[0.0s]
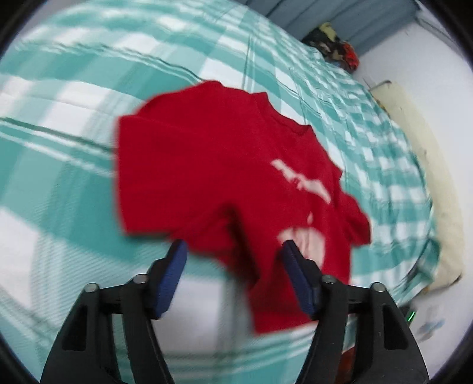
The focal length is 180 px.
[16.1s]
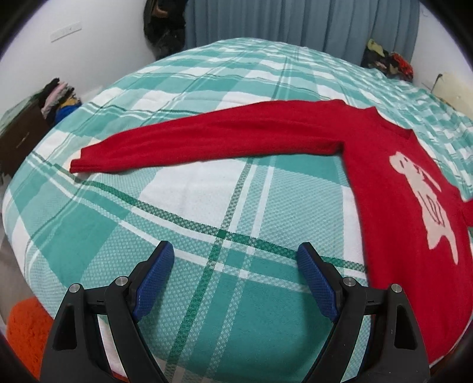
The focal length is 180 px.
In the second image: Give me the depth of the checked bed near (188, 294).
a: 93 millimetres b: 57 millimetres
a
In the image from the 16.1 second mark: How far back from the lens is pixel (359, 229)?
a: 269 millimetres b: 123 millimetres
b
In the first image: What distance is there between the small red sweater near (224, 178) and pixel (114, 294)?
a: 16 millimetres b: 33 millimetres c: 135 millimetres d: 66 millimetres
c
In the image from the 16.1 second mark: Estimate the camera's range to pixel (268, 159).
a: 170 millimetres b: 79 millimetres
a
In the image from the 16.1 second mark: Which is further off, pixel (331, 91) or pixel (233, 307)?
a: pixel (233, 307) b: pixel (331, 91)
b
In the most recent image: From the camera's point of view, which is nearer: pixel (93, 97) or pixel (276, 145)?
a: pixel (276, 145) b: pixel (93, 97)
a
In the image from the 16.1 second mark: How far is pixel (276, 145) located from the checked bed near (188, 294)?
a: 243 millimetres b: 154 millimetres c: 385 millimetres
b
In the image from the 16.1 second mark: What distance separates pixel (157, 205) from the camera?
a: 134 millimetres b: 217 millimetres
a
